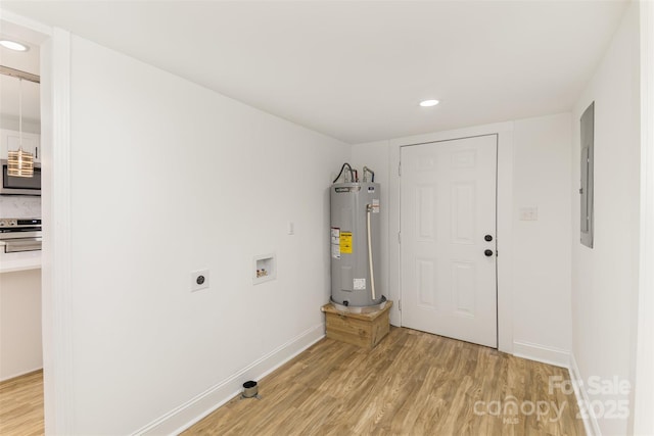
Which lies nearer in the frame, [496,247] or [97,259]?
[97,259]

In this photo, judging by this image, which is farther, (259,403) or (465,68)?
(259,403)

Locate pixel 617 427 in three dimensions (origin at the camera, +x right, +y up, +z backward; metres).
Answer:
(1.28, -0.93, -1.34)

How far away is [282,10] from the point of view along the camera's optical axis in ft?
4.10

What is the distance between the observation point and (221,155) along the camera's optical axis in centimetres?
216

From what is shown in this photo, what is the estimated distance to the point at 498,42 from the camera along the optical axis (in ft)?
4.85

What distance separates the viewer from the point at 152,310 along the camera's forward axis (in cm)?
177

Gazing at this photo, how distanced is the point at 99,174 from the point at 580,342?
3243mm

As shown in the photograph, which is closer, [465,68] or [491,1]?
[491,1]

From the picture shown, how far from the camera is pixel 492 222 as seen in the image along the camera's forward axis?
9.62 ft

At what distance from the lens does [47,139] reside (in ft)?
4.57

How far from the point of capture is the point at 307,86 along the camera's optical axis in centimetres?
203

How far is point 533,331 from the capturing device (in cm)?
274

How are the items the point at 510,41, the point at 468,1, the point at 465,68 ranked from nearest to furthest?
the point at 468,1, the point at 510,41, the point at 465,68

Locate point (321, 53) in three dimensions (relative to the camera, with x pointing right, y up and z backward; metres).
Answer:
(-0.03, 0.87, -1.60)

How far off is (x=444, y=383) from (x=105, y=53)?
3.09 metres

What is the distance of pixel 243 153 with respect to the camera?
235cm

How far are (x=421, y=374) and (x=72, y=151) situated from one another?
278 centimetres

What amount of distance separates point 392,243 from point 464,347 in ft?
4.14

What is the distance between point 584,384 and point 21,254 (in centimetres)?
499

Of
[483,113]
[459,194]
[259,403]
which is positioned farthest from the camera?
[459,194]

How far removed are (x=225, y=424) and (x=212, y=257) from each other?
107 centimetres

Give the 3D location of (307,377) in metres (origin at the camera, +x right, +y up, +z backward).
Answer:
(-0.16, -1.31, -2.49)
